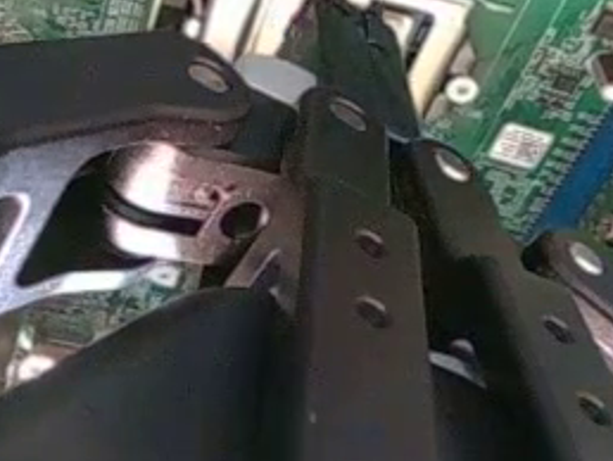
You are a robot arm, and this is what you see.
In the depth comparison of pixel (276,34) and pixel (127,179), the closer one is pixel (127,179).
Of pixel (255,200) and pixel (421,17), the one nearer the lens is pixel (255,200).
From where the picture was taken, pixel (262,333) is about 3.5 inches away.
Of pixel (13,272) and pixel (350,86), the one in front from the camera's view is pixel (13,272).
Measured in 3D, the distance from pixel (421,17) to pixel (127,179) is 4.3 inches.
